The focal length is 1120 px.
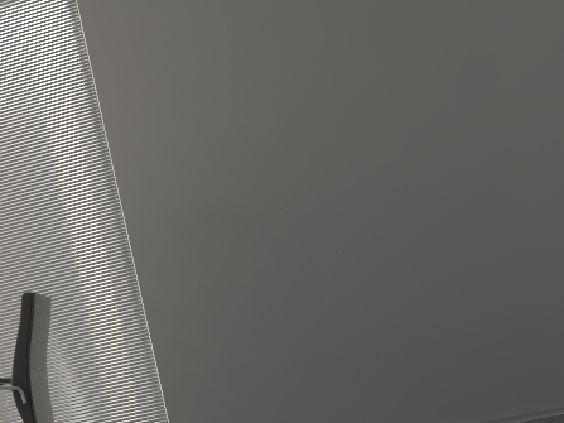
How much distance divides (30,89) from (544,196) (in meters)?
2.77

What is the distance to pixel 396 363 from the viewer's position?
222 inches

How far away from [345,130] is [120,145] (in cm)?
119

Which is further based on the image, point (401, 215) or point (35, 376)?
point (401, 215)

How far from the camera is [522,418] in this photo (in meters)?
5.51

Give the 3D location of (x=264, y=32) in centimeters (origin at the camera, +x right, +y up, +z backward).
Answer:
(-10, 92, -587)

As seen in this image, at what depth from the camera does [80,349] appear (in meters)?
6.00

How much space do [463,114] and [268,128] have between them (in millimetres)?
980

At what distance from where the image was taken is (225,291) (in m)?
5.81

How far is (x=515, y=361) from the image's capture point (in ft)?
18.2

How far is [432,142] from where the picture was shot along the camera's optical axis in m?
5.69

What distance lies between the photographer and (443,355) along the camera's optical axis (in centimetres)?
561

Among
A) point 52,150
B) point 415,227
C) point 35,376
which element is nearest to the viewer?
point 35,376

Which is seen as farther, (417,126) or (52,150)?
(52,150)

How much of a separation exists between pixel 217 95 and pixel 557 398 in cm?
228

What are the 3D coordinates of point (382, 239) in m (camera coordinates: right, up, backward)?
(0.50, -0.14, -5.70)

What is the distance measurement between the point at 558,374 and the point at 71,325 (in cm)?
254

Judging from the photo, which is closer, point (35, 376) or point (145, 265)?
point (35, 376)

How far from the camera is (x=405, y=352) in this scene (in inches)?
222

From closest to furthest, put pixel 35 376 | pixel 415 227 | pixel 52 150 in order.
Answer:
pixel 35 376 → pixel 415 227 → pixel 52 150

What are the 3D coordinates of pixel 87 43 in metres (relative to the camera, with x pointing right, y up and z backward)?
(-1.04, 0.90, -6.02)

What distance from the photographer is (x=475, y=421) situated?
18.3 feet

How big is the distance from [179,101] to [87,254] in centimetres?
96
